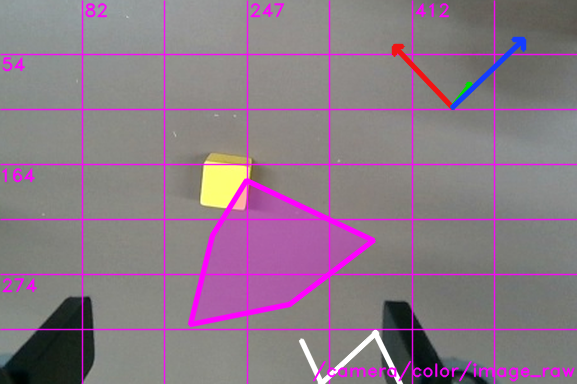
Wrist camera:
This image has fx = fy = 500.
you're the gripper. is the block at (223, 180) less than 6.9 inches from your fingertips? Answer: no
